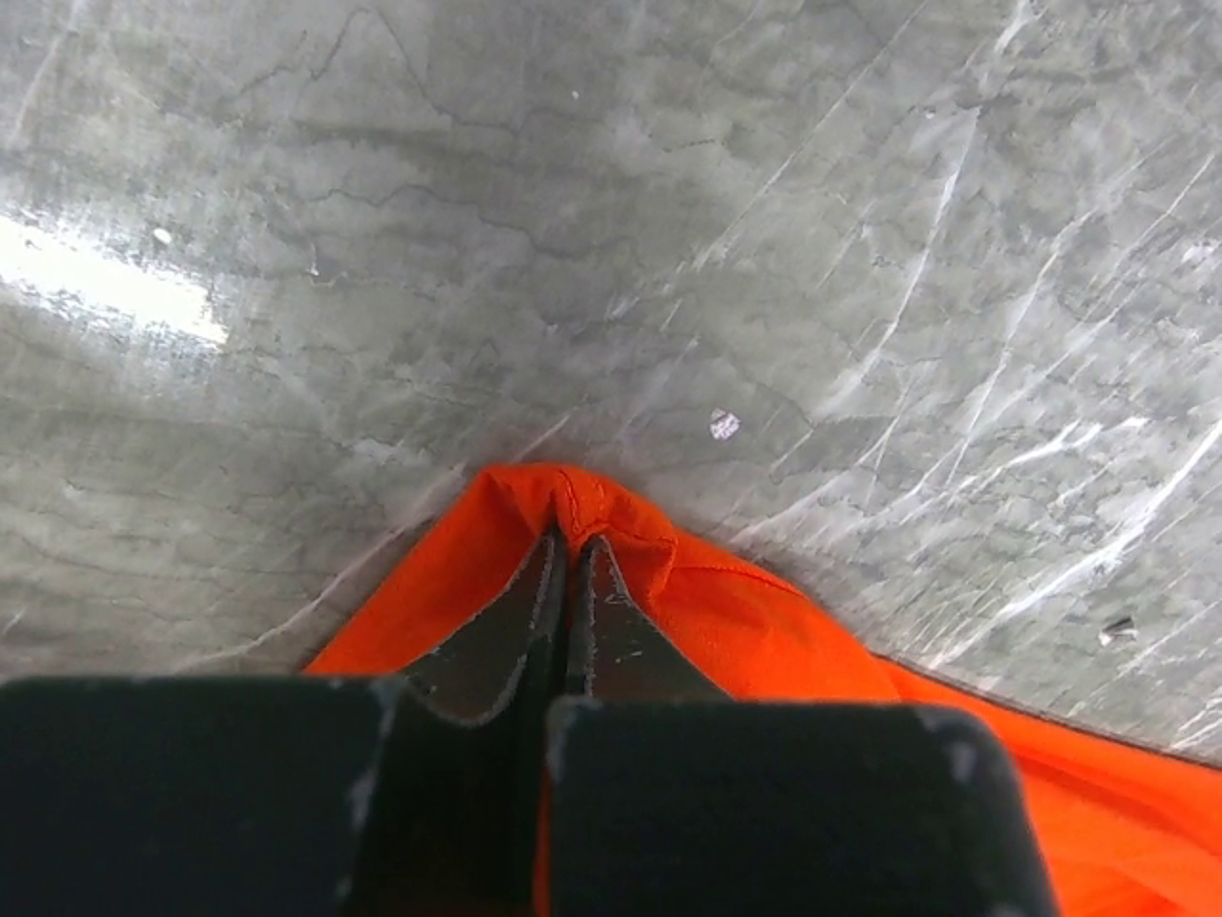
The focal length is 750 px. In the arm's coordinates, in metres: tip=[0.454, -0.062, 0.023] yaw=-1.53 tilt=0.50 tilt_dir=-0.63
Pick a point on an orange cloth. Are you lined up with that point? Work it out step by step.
Orange cloth: at (1127, 820)
Spot straight below the gripper: (566, 528)
Gap right in the picture ≈ 0.218 m
Gap up in the picture ≈ -0.172 m
Picture right, in the arm's axes = (cos(yaw), sin(yaw)) = (cos(-1.53), sin(-1.53)) = (0.041, -0.999)
Picture up, in the arm's axes = (-sin(yaw), cos(yaw)) = (0.999, 0.041)
Move = gap right × picture right + gap up × picture up = 0.218 × (0.041, -0.999) + (-0.172) × (0.999, 0.041) = (-0.163, -0.225) m
Target = tip + move = (0.454, -0.062) + (-0.163, -0.225) = (0.291, -0.287) m
Length of the move = √((-0.163)² + (-0.225)²) = 0.278 m
Lined up (within 0.02 m)? 0.278 ≥ 0.02, so no
